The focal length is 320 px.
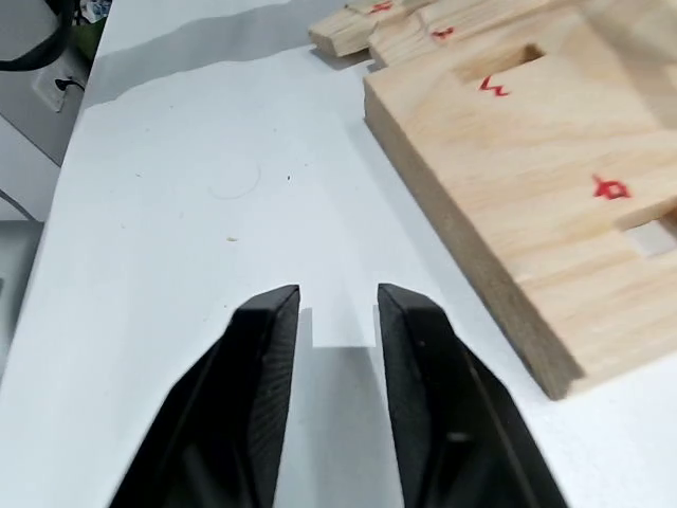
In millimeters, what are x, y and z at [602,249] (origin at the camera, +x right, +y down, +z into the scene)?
(79, -7, 95)

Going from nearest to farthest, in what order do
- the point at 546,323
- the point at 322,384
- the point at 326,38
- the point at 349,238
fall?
the point at 546,323, the point at 322,384, the point at 349,238, the point at 326,38

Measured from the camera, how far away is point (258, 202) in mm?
163

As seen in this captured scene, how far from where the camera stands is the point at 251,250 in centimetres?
14.9

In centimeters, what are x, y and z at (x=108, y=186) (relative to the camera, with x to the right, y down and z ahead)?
(-13.7, -5.1, 19.1)

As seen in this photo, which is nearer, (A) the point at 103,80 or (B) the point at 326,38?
(B) the point at 326,38

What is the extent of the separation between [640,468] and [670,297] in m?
0.049

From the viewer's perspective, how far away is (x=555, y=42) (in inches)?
5.86

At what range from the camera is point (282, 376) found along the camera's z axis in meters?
0.075

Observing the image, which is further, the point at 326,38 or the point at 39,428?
the point at 326,38

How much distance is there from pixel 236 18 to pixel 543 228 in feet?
1.009

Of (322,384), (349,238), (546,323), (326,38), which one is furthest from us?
(326,38)

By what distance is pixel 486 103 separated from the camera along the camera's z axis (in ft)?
0.448

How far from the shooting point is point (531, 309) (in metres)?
0.093

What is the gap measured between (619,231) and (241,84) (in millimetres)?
226

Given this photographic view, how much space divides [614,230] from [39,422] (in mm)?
218

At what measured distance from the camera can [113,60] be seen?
0.923 feet

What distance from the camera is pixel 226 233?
0.157m

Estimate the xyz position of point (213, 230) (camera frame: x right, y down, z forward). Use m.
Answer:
(-0.063, -0.021, 0.161)

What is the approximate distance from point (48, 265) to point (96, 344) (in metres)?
0.066

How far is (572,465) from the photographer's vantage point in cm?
9.2

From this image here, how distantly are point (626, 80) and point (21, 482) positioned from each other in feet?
0.924

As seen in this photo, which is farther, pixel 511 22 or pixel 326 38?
pixel 326 38
